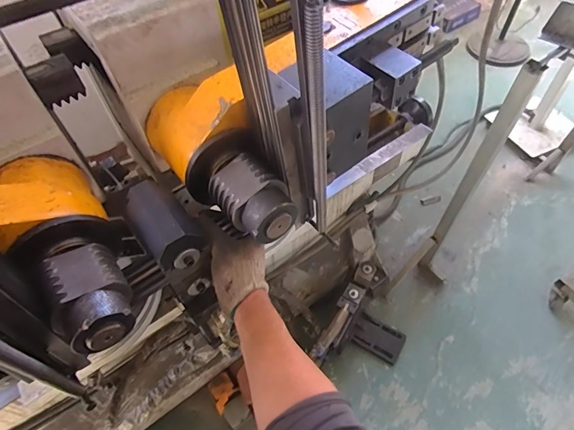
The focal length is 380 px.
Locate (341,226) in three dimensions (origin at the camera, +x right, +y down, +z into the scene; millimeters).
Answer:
(198, 44, 1392)

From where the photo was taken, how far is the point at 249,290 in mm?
484

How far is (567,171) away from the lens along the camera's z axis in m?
2.046

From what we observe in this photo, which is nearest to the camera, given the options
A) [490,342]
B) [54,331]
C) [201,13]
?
[54,331]

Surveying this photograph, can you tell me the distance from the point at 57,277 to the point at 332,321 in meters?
1.048

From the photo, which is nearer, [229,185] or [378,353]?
[229,185]

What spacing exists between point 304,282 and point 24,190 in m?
1.104

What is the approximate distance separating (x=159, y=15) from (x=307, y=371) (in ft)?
1.602

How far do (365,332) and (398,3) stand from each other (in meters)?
1.248

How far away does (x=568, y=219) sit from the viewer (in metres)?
1.836

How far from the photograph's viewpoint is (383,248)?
1.769 metres

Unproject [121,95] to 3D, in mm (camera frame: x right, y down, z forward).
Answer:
(-236, -171, 546)

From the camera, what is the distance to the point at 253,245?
0.518 metres

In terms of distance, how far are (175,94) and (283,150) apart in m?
0.201

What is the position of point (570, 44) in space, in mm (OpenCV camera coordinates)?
(677, -408, 914)

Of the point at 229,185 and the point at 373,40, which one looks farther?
the point at 373,40

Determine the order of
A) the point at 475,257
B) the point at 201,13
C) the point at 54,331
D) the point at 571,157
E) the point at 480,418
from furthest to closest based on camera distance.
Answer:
1. the point at 571,157
2. the point at 475,257
3. the point at 480,418
4. the point at 201,13
5. the point at 54,331

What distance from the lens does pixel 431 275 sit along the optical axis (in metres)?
1.624

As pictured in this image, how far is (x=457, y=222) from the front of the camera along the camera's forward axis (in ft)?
5.918

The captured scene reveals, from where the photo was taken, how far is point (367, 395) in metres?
1.415

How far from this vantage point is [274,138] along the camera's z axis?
450 mm

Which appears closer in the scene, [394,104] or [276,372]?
[276,372]

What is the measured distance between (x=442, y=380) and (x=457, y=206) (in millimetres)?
667
